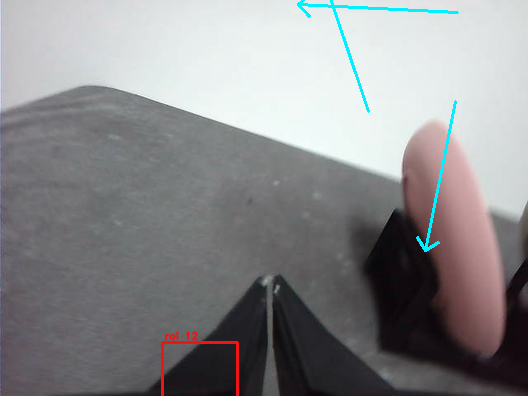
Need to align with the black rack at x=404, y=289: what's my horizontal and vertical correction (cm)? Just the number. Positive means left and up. -11.6, -11.7
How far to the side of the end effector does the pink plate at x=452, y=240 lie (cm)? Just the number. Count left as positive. -12.4
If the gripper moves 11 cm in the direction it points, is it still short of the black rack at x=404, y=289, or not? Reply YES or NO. YES.
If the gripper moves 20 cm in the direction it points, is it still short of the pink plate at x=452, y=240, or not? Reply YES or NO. NO.
